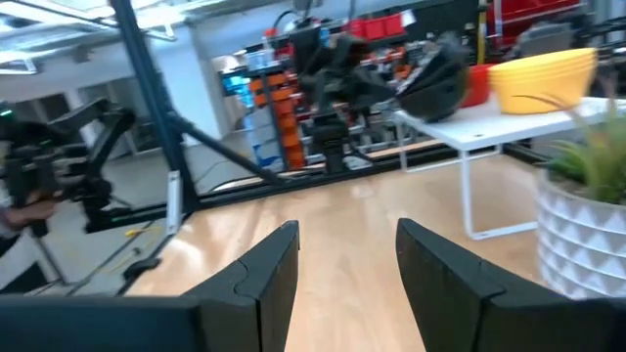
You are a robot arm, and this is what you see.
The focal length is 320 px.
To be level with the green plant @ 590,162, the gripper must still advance 0.118 m.
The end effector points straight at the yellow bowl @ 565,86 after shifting 0.302 m to the right and 0.026 m up.
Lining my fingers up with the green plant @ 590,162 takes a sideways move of 0.186 m to the right.
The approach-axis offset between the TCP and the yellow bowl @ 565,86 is 0.312 m.
